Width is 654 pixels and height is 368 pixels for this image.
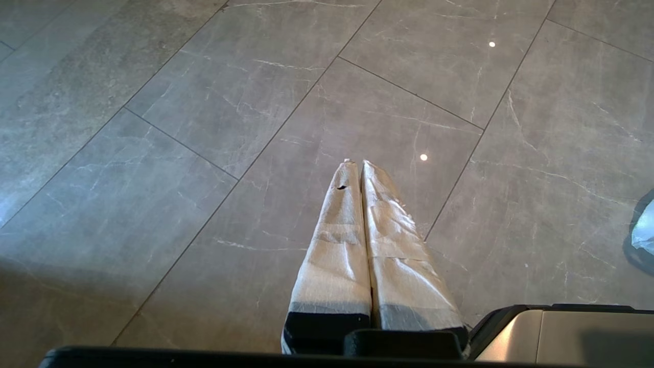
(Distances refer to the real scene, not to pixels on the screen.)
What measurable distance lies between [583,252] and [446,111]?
0.416 metres

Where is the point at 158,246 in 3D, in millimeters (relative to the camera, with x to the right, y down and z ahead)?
(-351, 120, 691)

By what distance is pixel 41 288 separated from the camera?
66.5 centimetres

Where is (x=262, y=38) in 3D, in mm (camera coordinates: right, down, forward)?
(-172, -403, 889)

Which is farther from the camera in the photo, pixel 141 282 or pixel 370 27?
pixel 370 27

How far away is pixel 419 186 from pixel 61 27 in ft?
3.482

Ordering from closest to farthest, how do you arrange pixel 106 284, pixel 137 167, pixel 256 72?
1. pixel 106 284
2. pixel 137 167
3. pixel 256 72

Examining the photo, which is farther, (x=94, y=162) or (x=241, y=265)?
(x=94, y=162)

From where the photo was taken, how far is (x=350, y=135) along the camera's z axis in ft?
2.551

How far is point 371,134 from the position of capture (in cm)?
77.8

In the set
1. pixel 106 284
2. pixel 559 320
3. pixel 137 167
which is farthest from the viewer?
pixel 137 167

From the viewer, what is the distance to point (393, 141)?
0.772 metres

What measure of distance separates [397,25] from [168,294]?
859 millimetres

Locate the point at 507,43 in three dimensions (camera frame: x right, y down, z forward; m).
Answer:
(0.478, -0.385, 0.872)

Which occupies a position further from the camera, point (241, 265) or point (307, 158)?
point (307, 158)

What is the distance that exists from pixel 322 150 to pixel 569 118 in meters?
0.597

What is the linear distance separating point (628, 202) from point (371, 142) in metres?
0.568

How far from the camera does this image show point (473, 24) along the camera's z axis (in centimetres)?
89.7

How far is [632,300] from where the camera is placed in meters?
0.640

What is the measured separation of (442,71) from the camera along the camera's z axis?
842mm

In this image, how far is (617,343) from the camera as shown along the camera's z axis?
15.39 inches

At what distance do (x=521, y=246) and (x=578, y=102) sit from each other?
1.349 ft

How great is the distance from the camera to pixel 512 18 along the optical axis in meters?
0.902
